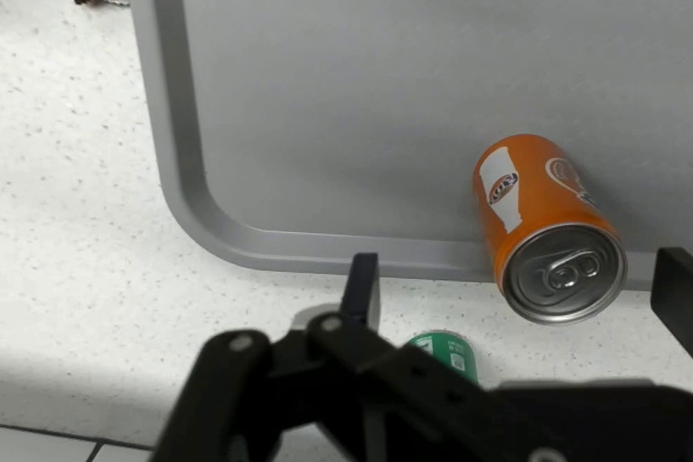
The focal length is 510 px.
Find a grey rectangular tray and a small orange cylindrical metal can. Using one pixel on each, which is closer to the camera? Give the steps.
Grey rectangular tray: at (342, 78), depth ≈ 28.1 cm
Small orange cylindrical metal can: at (554, 242), depth ≈ 21.8 cm
Depths: 21.8 < 28.1
Closer to the camera: small orange cylindrical metal can
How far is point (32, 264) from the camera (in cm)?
33.5
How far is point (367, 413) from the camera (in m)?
0.10
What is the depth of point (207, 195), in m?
0.31
